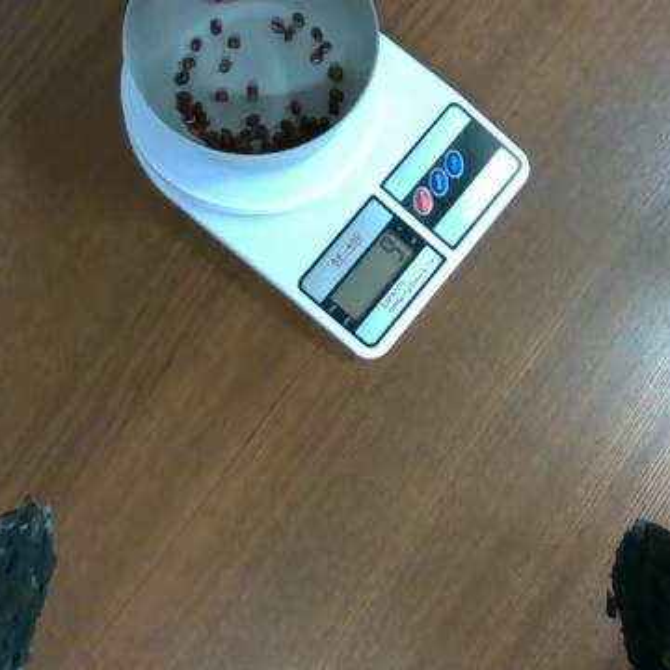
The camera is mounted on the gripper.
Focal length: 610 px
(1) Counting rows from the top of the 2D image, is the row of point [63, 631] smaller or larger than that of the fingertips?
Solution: The row number is larger for point [63, 631].
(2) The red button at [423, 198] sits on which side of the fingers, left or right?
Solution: Right, that's it.
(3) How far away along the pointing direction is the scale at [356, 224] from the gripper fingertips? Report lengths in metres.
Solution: About 0.259 m, forward only.
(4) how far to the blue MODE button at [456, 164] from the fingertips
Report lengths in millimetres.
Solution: Around 292 mm, I'd say.
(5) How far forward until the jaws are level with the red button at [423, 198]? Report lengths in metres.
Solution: That'd be 0.272 m.
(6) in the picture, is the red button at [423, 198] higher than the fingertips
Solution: Yes.
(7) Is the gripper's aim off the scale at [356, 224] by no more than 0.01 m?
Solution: no
